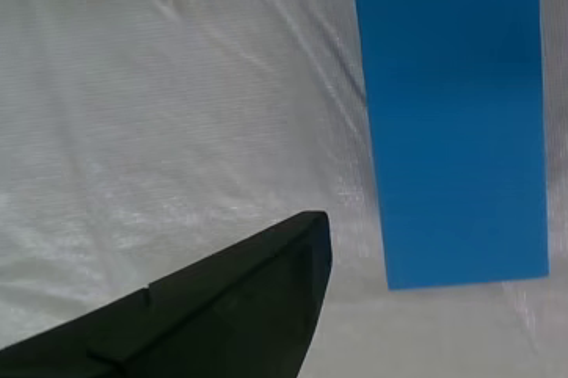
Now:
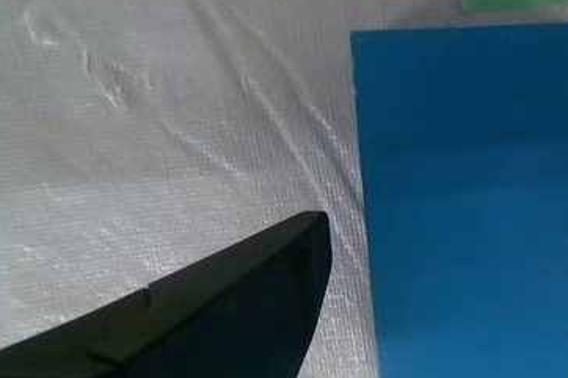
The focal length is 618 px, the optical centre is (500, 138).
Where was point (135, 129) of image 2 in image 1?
[185, 33]
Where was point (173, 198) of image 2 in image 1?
[216, 87]
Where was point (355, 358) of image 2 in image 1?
[358, 208]
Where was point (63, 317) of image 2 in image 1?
[137, 178]
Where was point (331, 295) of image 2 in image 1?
[339, 160]
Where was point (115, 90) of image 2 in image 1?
[168, 3]
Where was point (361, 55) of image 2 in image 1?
out of view
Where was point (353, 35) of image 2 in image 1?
out of view
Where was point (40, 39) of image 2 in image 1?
out of view
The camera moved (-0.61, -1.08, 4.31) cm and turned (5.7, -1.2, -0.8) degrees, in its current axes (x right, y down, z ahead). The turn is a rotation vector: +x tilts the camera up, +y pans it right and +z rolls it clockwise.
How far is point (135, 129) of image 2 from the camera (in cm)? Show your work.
Same point in image 1: (185, 33)
Lens distortion: small
Without the rotation = (185, 33) rotated by (-5.7, 1.2, 0.8) degrees = (206, 92)
Parallax in x = 206 − 135 = 71 px
Pixels from centre = 206 − 500 = -294 px
Depth = (focal length × move right − pixels from centre × move ahead) / parallax = (618 × (-0.61) − (-294) × 4.31) / 71 = (-376.98 − (-1267.14)) / 71 = 890.16 / 71 = 12.5 cm
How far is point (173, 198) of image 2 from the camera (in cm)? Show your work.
Same point in image 1: (216, 87)
Lens distortion: small
Without the rotation = (216, 87) rotated by (-5.7, 1.2, 0.8) degrees = (233, 145)
Parallax in x = 233 − 173 = 60 px
Pixels from centre = 233 − 500 = -267 px
Depth = (focal length × move right − pixels from centre × move ahead) / parallax = (618 × (-0.61) − (-267) × 4.31) / 60 = (-376.98 − (-1150.77)) / 60 = 773.79 / 60 = 12.9 cm
